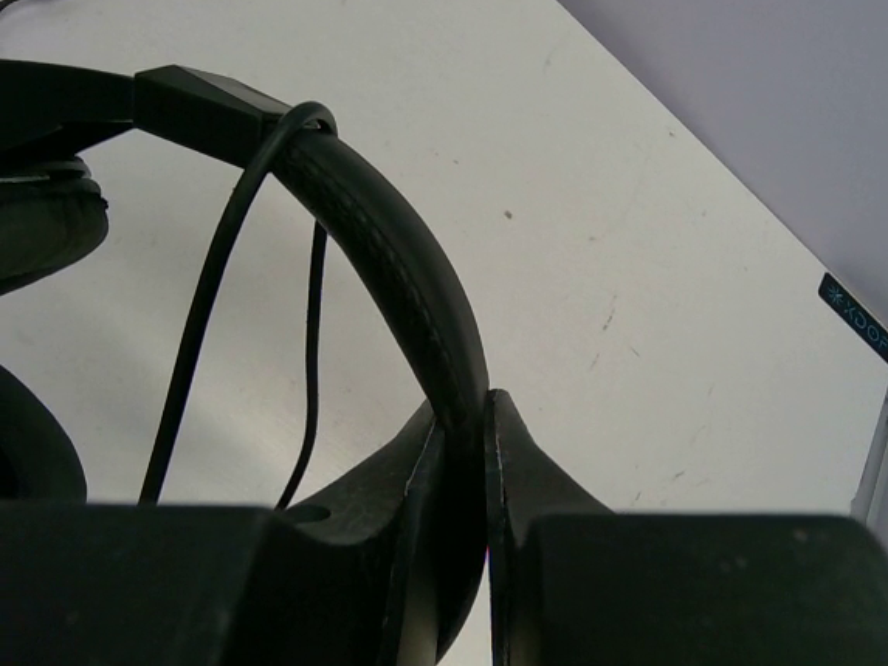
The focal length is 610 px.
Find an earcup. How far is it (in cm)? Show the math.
Location: (53, 209)
Edge pixels: (54, 163), (54, 271)
Apparent size = 271 - 163 = 108 px
Physical size ~ 2.3 cm
Depth = focal length * physical size / apparent size = 610 * 2.3 / 108 = 13.0 cm
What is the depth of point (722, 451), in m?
0.479
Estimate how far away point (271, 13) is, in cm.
42.9
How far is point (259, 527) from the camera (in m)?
0.035
